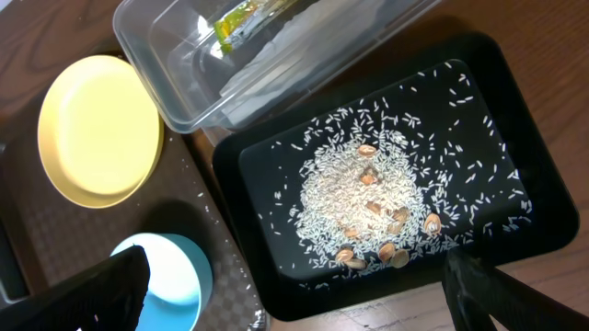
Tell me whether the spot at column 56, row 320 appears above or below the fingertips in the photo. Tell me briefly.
In the photo, the spot at column 56, row 320 is below the fingertips.
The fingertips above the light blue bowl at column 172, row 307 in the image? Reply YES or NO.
YES.
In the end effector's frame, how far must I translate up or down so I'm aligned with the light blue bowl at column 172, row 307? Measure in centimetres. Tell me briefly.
It's 23.0 cm down in the gripper's frame.
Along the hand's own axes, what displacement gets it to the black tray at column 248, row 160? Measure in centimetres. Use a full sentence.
Shift 4.9 cm to the left, 6.1 cm down and 22.8 cm forward.
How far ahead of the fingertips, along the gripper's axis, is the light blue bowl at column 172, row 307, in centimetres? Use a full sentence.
In the pointing direction, the distance still to close between the jaws and the light blue bowl at column 172, row 307 is 17.7 cm.
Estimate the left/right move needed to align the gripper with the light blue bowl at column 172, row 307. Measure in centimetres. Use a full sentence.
The left/right gap between the gripper fingers and the light blue bowl at column 172, row 307 measures 14.3 cm to the left.
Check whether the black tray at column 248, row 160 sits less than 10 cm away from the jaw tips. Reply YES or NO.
NO
